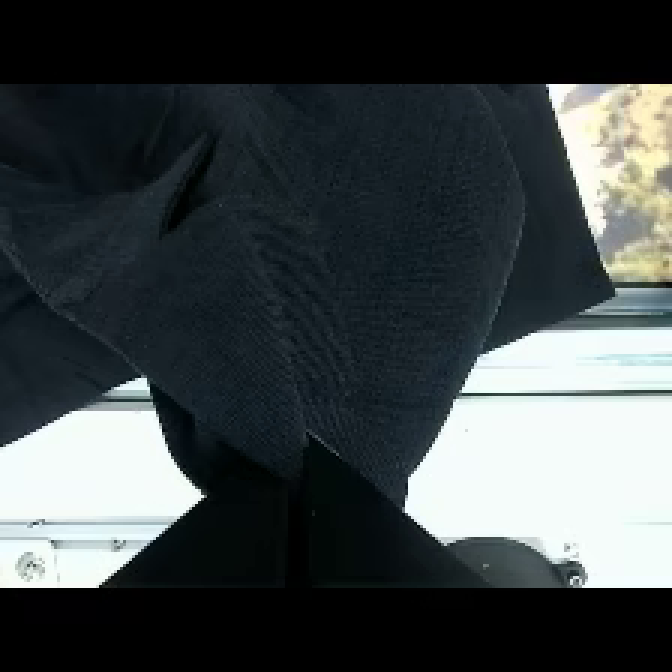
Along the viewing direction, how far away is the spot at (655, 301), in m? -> 0.398 m.
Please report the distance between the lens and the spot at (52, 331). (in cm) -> 42.7 cm.
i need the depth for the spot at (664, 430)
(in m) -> 0.415 m.
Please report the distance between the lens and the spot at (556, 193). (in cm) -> 38.5 cm.
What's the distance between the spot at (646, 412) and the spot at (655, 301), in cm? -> 6.7 cm.
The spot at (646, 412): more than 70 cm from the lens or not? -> No.
